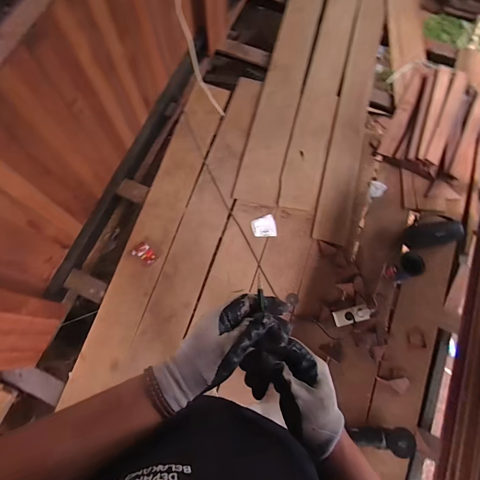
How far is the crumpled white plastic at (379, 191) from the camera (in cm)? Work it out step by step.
Edges: (372, 180), (372, 200)
Real span ≈ 10.0 cm
Span in pixels = 200 − 180 = 20 px
Focal length ≈ 310 px
Depth = focal length × real span ÷ span in pixels = 310 × 10.0 ÷ 20 = 155.0 cm
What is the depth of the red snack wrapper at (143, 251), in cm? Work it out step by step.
Edges: (134, 247), (156, 258)
Real span ≈ 11.1 cm
Span in pixels = √((156 − 134)² + (258 − 247)²) = 25 px
Depth = focal length × real span ÷ span in pixels = 310 × 11.1 ÷ 25 = 137.6 cm
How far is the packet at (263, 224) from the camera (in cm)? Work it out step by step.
Edges: (250, 225), (276, 225)
Real span ≈ 12.1 cm
Span in pixels = 276 − 250 = 26 px
Depth = focal length × real span ÷ span in pixels = 310 × 12.1 ÷ 26 = 144.3 cm
